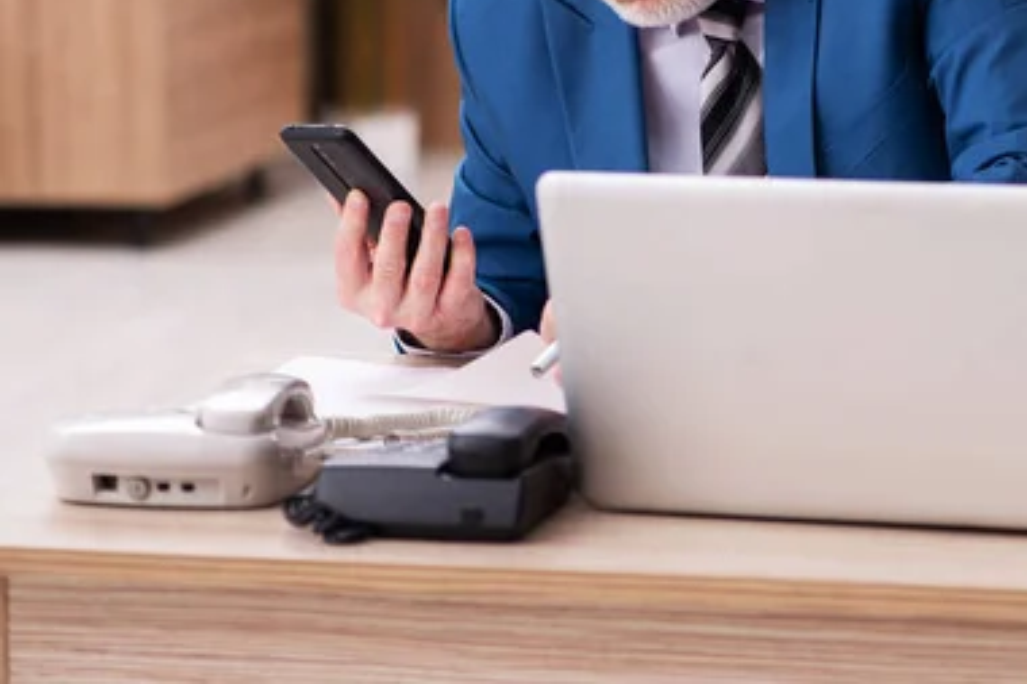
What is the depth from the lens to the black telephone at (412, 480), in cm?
270.5
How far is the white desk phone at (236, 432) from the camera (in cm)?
278.0
